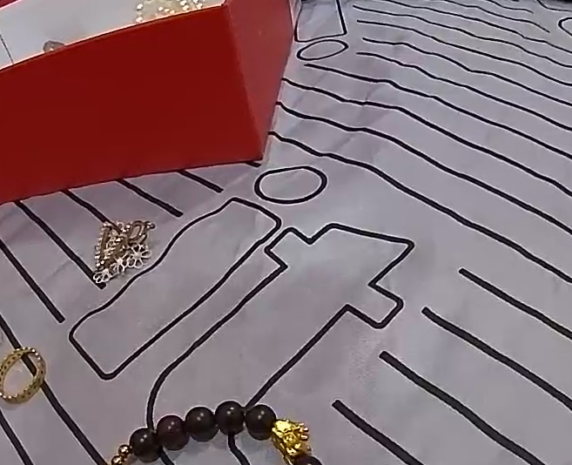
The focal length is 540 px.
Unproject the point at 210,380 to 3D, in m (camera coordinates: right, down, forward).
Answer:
(-0.021, 0.041, 0.145)

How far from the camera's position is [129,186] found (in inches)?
8.60

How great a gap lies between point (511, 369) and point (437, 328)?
0.024 metres

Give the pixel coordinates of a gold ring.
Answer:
(17, 375)

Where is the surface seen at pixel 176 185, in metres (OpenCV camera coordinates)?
(-0.043, -0.020, 0.212)

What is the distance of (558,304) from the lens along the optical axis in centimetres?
14.1

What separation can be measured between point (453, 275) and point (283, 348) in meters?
0.055

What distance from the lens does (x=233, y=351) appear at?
0.495 feet

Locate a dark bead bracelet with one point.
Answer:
[176, 428]

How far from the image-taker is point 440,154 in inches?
7.71

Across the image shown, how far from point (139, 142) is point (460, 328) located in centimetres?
14.1

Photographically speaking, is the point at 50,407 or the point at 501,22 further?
the point at 501,22

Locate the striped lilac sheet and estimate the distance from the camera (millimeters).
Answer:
[568,389], 122 millimeters

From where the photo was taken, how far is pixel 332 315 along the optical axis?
0.153 meters

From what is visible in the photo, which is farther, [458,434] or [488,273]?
[488,273]

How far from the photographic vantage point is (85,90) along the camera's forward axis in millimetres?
192

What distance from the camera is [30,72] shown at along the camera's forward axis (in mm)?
185

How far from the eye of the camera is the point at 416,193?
0.182 metres

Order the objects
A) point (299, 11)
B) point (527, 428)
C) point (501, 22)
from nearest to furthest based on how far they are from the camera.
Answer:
point (527, 428), point (501, 22), point (299, 11)

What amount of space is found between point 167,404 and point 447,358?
78 mm
